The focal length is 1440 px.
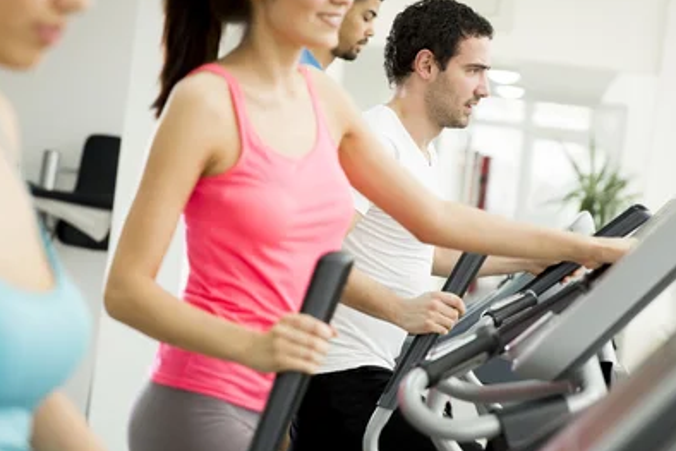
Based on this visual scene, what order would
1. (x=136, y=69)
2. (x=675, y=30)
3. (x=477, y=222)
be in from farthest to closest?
(x=675, y=30) > (x=136, y=69) > (x=477, y=222)

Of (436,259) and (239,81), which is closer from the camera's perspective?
(239,81)

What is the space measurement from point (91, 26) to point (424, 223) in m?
5.15

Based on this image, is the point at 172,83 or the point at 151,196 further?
the point at 172,83

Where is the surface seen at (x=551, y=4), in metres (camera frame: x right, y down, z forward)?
(1.40, -1.45, 9.47)

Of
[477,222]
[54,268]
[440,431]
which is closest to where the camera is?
[54,268]

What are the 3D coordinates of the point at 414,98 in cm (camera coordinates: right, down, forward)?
(17, -28, 315)

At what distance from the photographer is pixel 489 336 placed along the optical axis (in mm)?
1751

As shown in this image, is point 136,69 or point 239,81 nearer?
point 239,81

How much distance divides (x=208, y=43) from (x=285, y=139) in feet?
0.90

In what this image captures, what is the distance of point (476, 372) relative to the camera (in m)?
2.99

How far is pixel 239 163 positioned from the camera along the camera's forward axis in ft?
5.62

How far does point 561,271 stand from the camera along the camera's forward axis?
2.08m

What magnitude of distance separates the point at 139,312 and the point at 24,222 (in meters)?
0.55

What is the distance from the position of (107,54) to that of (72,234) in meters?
0.90

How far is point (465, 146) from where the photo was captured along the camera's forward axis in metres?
10.6

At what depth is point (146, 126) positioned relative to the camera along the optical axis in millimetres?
4335

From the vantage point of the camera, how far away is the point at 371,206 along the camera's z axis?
108 inches

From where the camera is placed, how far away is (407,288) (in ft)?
8.96

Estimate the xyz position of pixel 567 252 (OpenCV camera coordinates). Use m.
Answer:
(0.29, 0.03, 1.84)

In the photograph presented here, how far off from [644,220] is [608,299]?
1.01 m

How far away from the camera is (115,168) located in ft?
21.7

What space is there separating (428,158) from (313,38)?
1257 millimetres
